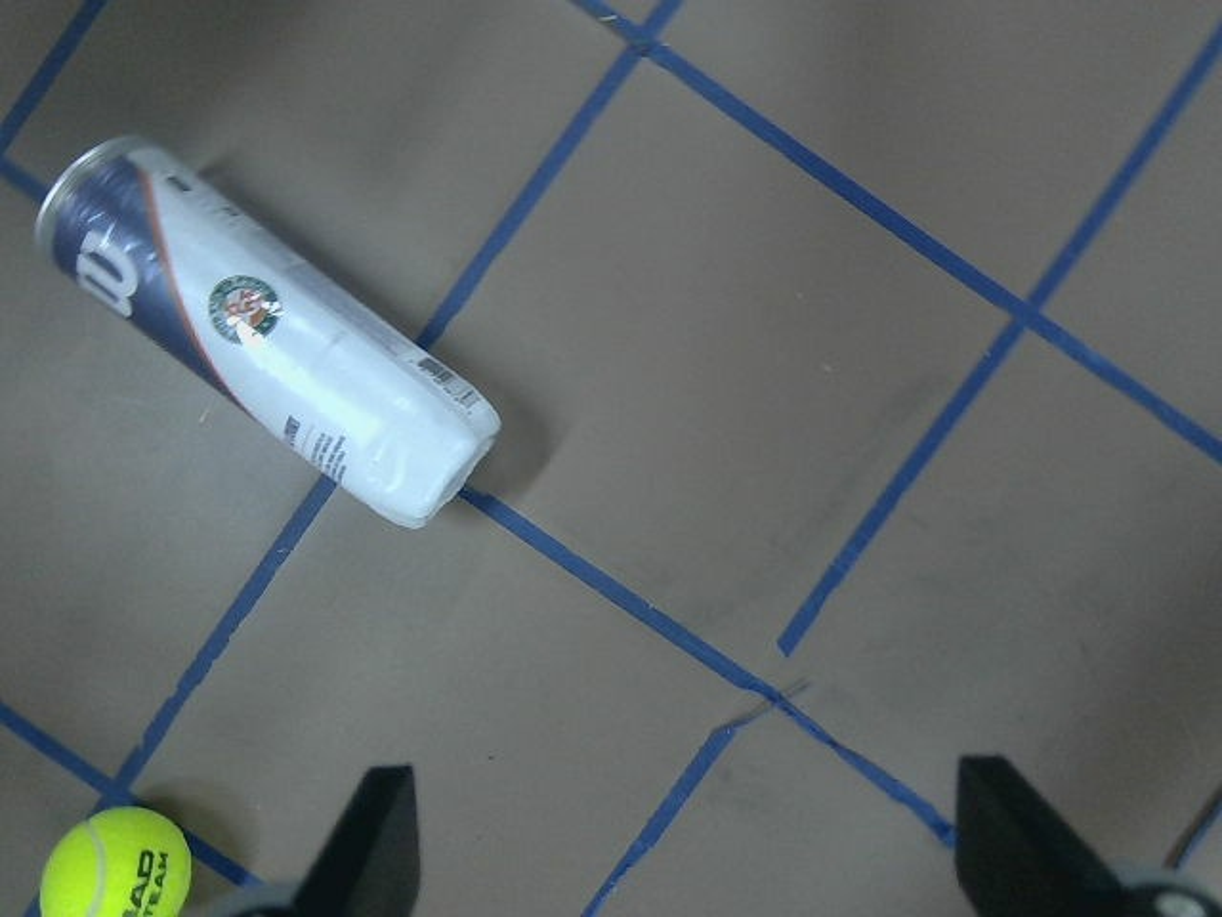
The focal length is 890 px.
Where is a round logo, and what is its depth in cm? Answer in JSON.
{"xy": [243, 306], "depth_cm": 38.4}
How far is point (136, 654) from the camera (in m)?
0.47
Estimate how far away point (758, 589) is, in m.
0.46
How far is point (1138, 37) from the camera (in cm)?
45.1
